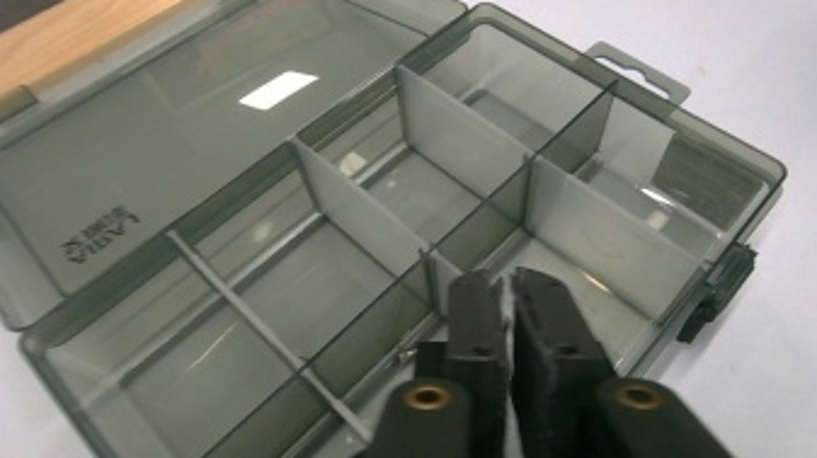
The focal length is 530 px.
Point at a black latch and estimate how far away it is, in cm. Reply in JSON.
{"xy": [735, 265], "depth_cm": 15.7}
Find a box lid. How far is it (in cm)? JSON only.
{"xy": [100, 156], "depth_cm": 21.5}
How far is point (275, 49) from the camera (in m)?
0.245
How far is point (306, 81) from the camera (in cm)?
23.7
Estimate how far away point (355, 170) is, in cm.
21.1
